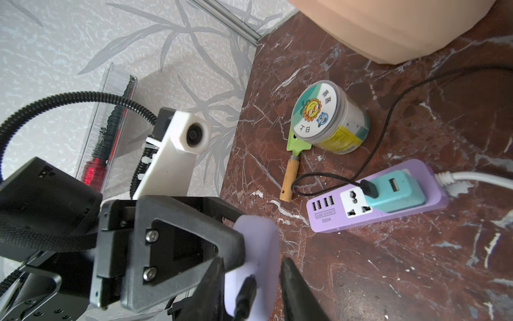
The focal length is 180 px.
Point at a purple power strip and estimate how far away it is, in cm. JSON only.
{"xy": [330, 218], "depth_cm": 26.4}
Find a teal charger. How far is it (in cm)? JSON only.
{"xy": [399, 192], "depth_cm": 16.8}
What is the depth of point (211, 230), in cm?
10.5
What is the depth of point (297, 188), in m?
0.365
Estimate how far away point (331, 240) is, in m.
0.288
